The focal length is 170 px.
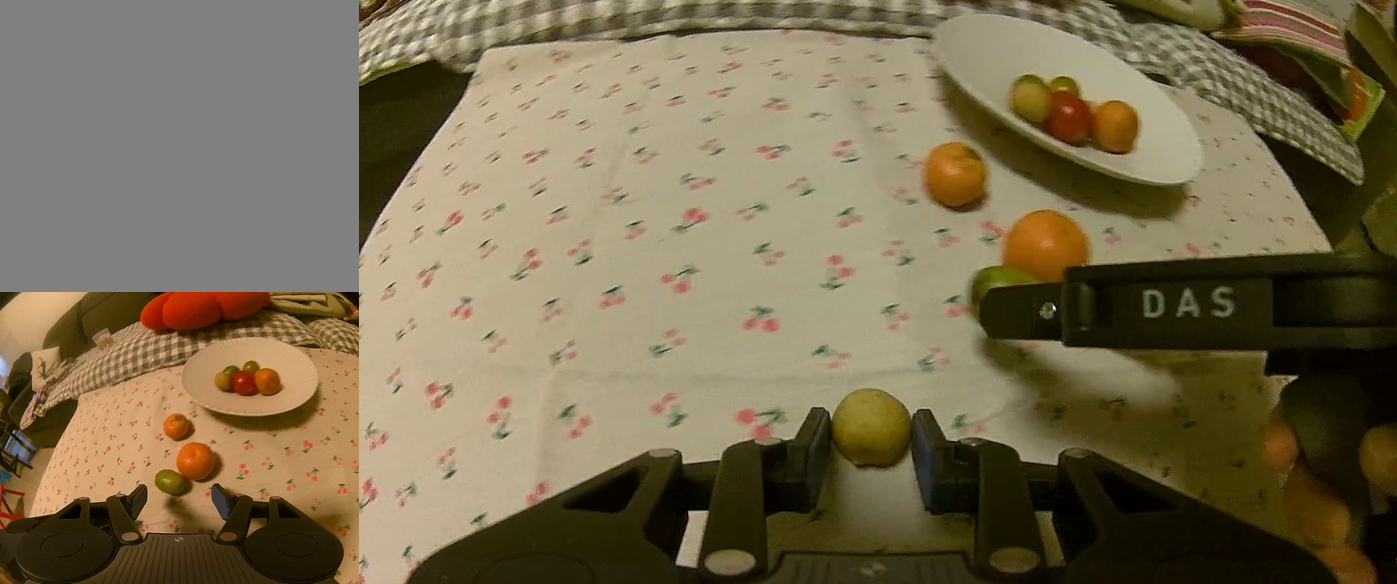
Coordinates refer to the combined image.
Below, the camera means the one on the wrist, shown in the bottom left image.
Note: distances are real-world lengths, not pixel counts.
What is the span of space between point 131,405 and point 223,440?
8.32 inches

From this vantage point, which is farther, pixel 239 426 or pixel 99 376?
pixel 99 376

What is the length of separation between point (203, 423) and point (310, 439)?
146 mm

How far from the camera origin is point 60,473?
0.299m

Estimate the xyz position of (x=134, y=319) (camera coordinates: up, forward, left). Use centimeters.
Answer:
(67.5, 67.2, 23.9)

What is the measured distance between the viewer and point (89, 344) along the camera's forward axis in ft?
2.735

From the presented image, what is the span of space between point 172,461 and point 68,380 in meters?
0.600

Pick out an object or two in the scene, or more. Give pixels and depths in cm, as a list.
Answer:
- green fruit (170,482): 17.5 cm
- white plate (202,390): 22.8 cm
- orange-red cushion (191,310): 25.0 cm

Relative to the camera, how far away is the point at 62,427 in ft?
2.329

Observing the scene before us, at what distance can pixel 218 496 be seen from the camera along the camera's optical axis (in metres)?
0.110

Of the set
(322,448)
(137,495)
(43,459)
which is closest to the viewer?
(137,495)

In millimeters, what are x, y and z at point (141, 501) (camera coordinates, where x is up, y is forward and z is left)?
(-39, 115, 28)

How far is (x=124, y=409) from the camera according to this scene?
1.074 feet

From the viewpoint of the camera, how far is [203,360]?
0.267 m

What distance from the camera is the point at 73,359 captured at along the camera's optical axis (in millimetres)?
792

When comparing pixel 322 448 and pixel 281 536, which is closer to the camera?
pixel 281 536

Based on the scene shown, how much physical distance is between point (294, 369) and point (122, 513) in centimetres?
28.0

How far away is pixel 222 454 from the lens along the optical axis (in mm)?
192
